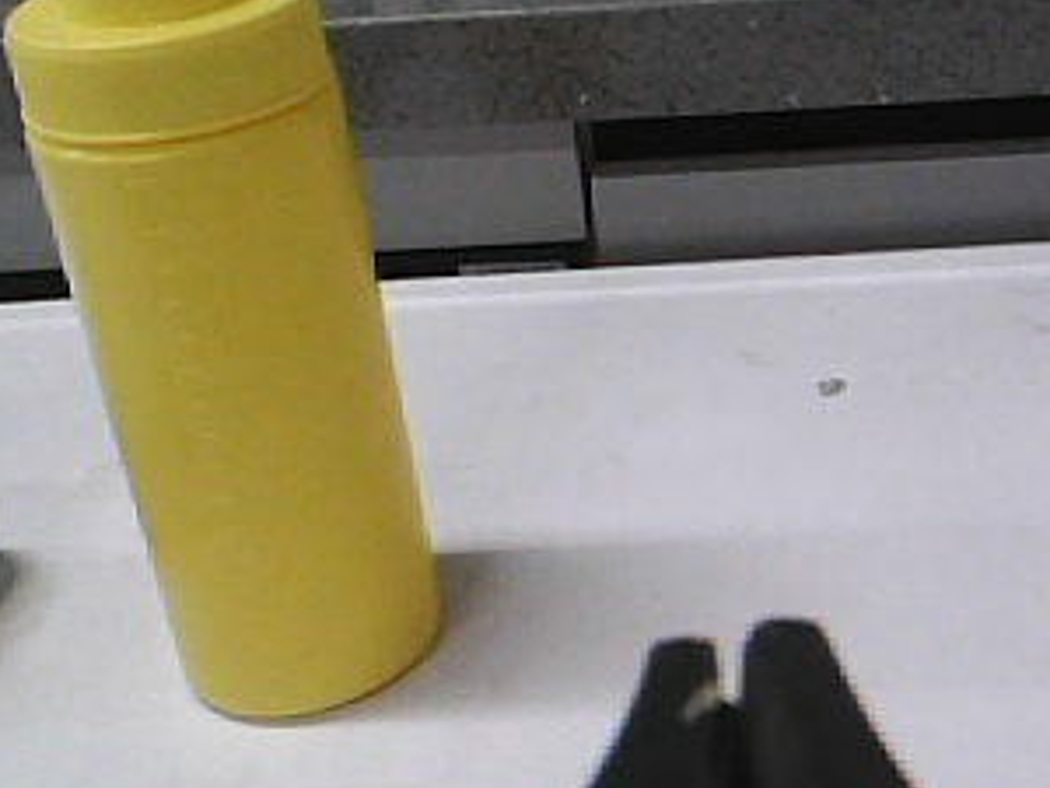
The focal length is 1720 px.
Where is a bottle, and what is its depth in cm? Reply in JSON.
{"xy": [173, 68], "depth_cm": 32.4}
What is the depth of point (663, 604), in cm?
43.1
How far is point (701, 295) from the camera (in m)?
0.58
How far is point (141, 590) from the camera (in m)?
0.45
